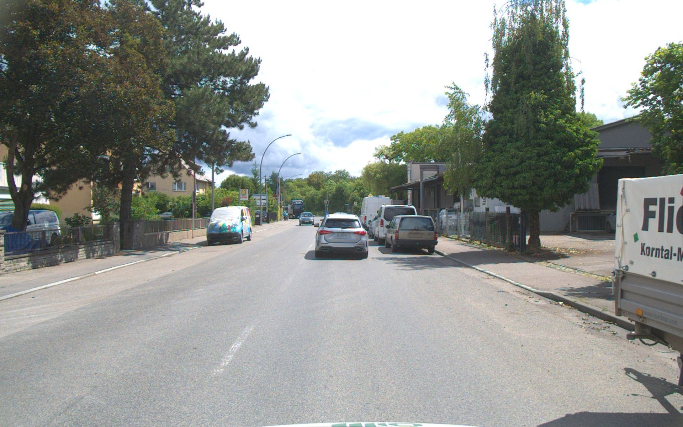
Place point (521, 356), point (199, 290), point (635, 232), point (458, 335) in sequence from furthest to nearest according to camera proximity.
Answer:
point (199, 290)
point (458, 335)
point (521, 356)
point (635, 232)

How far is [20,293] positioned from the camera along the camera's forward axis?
1190 centimetres

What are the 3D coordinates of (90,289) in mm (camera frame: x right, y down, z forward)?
(-5522, 1617, 12355)

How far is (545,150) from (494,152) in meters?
1.94

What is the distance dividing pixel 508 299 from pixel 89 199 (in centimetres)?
4367

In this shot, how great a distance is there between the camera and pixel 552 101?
1974 cm

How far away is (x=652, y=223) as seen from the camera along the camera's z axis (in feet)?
14.2

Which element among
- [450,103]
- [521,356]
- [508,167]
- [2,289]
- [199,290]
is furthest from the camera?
[450,103]

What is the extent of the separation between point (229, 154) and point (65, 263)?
11.4m

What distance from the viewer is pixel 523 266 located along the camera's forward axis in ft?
53.5

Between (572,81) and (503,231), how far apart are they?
5871 millimetres

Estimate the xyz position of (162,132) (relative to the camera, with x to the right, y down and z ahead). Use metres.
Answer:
(-8.22, -3.26, 25.54)

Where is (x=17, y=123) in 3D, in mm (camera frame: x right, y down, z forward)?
(-9574, -2398, 16696)

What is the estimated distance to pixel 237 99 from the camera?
2646 cm

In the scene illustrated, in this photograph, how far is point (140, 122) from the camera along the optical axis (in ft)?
66.1

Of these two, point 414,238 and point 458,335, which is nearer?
point 458,335

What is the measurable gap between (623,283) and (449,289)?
716 cm

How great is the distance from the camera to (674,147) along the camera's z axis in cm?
1268

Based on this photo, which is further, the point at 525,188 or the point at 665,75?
the point at 525,188

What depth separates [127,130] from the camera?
63.0ft

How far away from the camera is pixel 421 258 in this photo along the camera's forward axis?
65.2 ft

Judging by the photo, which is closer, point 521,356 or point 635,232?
point 635,232

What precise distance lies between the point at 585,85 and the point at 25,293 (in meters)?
17.9
